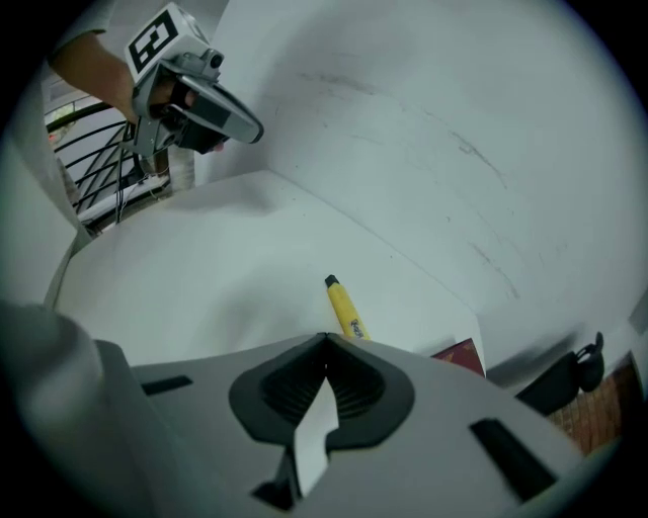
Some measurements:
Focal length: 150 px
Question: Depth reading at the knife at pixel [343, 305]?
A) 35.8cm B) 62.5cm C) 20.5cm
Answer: C

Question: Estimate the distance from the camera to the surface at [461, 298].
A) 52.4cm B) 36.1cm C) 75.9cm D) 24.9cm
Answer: B

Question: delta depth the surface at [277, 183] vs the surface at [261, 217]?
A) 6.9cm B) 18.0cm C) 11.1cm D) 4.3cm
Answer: C

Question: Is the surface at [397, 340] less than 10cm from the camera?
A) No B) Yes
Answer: A

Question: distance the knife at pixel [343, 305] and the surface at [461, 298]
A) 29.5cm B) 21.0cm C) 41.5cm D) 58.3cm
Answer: C

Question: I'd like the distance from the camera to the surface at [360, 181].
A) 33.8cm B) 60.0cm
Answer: A

